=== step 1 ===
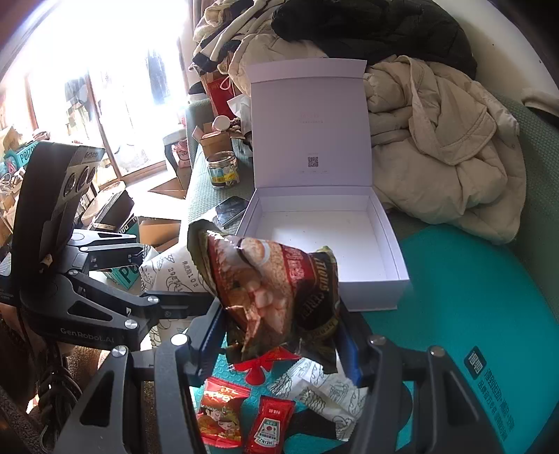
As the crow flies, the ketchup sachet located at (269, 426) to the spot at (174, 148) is 148.5 centimetres.
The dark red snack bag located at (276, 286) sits 8.2 centimetres from the camera.
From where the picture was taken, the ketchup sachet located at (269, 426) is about 15.8 centimetres away.
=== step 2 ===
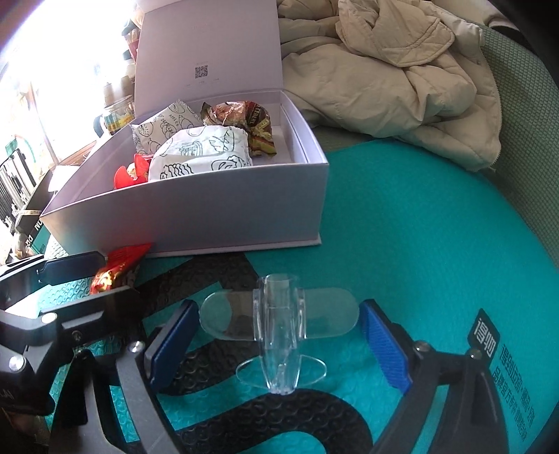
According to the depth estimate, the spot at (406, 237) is 14.9 centimetres from the camera.
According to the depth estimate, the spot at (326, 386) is 9.0 centimetres from the camera.
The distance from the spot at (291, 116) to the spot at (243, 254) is 14.6 centimetres.
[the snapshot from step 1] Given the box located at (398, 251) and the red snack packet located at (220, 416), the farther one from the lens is the box.
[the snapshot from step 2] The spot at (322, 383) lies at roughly 9.1 centimetres from the camera.
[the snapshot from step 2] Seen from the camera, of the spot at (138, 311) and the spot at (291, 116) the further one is the spot at (291, 116).
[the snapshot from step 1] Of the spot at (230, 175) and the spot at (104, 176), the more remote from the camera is the spot at (104, 176).
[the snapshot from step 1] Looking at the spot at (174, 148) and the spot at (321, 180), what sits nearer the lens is the spot at (321, 180).
